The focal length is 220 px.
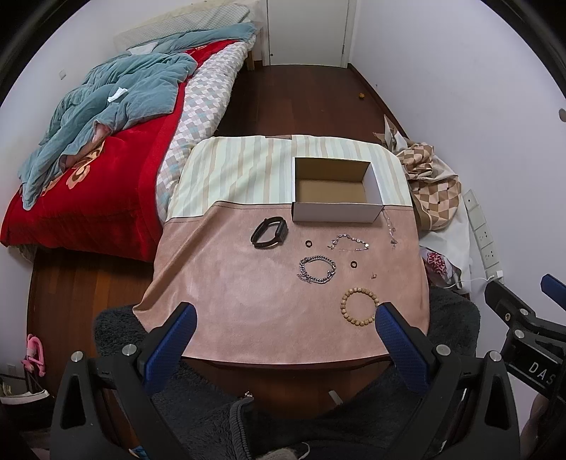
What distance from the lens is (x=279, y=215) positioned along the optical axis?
456 millimetres

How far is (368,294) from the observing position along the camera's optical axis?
15.02 inches

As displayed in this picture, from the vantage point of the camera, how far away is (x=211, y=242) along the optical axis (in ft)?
1.399

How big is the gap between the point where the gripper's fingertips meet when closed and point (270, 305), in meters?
0.262

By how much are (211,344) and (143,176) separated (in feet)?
1.397

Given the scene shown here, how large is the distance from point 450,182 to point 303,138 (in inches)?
26.83

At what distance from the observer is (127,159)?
1.543 feet

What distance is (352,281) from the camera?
1.295 ft

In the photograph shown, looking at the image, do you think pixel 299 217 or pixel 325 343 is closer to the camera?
pixel 325 343

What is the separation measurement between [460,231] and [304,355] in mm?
855

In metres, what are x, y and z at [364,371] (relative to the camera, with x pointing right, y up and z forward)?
(0.307, -0.508, 0.687)

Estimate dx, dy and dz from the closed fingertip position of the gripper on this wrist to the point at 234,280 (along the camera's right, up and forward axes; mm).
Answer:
(-95, -40, 266)

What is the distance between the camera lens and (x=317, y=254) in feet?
1.376

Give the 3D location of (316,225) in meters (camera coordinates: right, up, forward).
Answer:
(0.065, 0.030, 0.446)

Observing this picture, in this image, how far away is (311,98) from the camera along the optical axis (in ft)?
4.725

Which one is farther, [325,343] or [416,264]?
[416,264]

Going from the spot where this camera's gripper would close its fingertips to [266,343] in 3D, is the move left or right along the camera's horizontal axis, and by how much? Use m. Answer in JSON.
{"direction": "left", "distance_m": 0.031}

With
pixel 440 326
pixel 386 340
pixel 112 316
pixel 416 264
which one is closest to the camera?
pixel 386 340

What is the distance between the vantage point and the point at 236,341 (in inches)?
13.69

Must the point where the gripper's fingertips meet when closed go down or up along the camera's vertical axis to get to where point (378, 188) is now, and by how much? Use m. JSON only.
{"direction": "up", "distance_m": 0.141}

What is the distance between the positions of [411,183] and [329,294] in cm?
78.3

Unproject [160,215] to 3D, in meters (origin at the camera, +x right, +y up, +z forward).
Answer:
(-0.313, 0.062, 0.483)

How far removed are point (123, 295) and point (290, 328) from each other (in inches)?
34.72

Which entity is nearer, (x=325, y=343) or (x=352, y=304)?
(x=325, y=343)

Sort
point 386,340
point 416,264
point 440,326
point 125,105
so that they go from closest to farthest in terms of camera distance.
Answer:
point 386,340
point 440,326
point 416,264
point 125,105

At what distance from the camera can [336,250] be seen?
0.423 m
